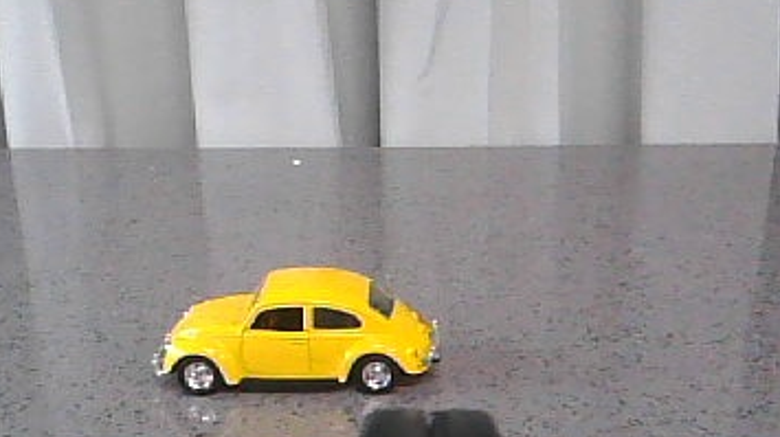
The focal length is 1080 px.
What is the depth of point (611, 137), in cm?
77.6
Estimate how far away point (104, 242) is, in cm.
58.6
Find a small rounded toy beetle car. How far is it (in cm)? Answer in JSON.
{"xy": [319, 323], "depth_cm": 41.9}
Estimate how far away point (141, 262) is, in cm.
56.1
